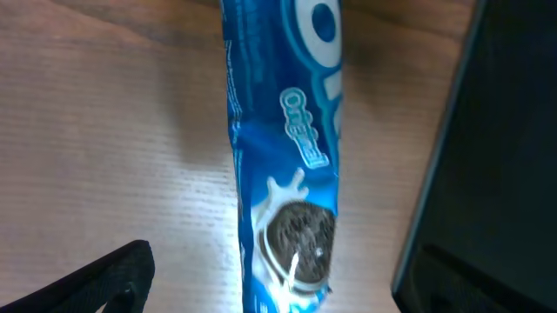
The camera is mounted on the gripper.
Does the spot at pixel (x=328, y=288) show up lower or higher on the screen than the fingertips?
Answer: The spot at pixel (x=328, y=288) is lower in the photo.
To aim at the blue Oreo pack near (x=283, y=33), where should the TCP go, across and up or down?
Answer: Just 0.2 centimetres right and 6.8 centimetres up.
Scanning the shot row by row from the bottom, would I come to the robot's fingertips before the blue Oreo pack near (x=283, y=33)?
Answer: Yes.
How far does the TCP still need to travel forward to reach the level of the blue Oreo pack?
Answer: I'd say 2.8 centimetres.
